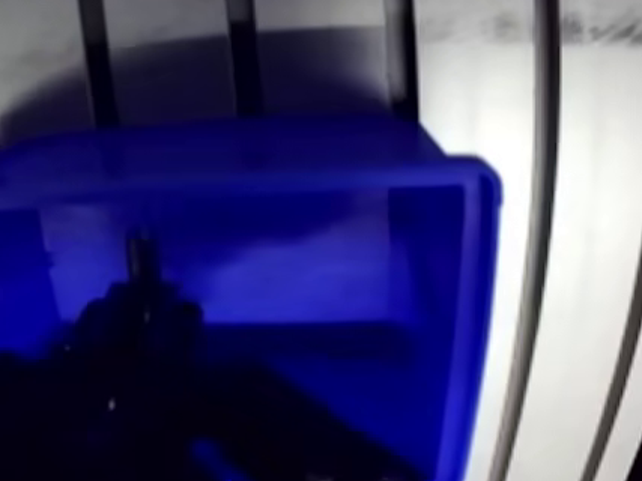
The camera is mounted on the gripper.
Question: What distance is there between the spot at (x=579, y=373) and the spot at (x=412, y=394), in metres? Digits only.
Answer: 0.083

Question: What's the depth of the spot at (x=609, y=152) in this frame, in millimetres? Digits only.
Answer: 185

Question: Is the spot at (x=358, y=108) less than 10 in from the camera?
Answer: yes

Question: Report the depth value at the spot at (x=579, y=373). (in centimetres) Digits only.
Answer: 22.0

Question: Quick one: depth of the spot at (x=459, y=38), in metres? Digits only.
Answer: 0.172

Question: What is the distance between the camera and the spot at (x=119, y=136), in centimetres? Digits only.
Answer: 16.9

